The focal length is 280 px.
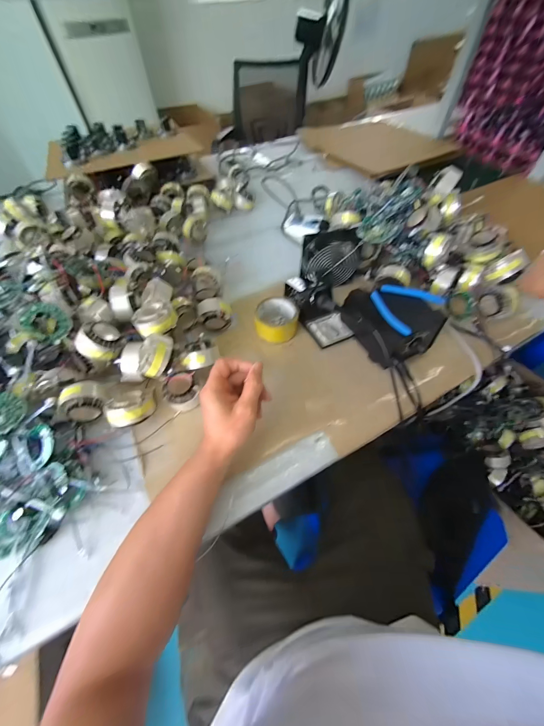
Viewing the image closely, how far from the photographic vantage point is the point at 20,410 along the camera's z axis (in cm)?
40.9

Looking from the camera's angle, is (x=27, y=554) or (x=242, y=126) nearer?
(x=27, y=554)

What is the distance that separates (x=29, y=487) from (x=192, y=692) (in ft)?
1.222

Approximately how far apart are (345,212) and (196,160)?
625mm

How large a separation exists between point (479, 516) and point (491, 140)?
1.343m

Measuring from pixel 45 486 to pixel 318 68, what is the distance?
2.638m

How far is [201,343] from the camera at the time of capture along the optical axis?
0.462m

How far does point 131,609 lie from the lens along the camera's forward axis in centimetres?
27.8

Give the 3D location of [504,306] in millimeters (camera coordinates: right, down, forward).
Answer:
(454, -111, 537)

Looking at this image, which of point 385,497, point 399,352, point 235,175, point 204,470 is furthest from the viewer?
point 235,175

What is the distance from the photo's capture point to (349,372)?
55.9 centimetres

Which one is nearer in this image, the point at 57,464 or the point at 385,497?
the point at 57,464

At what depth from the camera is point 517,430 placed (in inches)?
29.20

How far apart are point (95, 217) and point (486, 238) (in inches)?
36.62

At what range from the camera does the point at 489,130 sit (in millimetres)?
1073

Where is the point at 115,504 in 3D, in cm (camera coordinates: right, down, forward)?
(-21.7, 19.6, 38.2)

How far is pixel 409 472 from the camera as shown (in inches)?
26.01

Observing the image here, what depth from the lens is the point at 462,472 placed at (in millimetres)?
582

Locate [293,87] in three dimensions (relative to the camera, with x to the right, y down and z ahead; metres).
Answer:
(0.127, -1.619, 1.619)

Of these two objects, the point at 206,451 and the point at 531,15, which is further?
the point at 531,15

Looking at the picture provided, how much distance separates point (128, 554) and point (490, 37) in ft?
7.757

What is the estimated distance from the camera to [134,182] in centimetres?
77.6

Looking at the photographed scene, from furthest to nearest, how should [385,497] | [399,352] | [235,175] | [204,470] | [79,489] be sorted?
[235,175]
[385,497]
[399,352]
[79,489]
[204,470]
